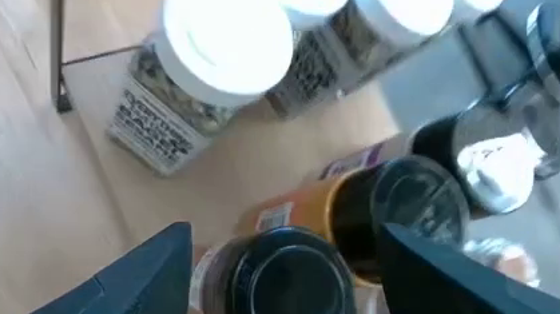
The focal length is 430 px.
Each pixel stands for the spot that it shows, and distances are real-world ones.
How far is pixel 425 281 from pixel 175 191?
163 millimetres

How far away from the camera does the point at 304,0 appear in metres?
0.155

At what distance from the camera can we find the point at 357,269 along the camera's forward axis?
0.503 ft

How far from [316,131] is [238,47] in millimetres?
147

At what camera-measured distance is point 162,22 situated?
12.9 centimetres

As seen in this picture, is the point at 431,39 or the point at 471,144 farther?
the point at 431,39

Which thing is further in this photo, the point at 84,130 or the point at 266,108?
the point at 266,108

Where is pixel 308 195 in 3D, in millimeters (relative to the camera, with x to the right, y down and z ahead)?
(11, 16, 179)

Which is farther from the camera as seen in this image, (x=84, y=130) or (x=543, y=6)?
(x=543, y=6)

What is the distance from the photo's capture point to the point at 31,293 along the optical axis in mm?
218

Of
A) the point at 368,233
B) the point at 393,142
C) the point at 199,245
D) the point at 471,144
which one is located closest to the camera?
the point at 368,233

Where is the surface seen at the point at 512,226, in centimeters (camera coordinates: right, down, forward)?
(87.6, 26.4, 169.8)

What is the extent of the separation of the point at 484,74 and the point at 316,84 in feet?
6.077

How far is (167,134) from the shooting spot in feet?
0.568

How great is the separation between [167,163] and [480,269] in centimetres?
14.8

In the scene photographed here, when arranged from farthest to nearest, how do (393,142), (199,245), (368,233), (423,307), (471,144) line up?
1. (199,245)
2. (393,142)
3. (471,144)
4. (368,233)
5. (423,307)

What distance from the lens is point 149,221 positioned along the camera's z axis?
214 millimetres

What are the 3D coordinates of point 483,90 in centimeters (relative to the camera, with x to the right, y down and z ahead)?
(82.0, -27.1, 182.5)

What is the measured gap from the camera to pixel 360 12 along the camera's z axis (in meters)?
0.183

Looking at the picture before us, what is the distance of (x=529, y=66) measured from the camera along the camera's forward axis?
202.7 centimetres

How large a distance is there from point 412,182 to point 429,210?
0.011 metres

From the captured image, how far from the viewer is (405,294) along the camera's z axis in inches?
3.59
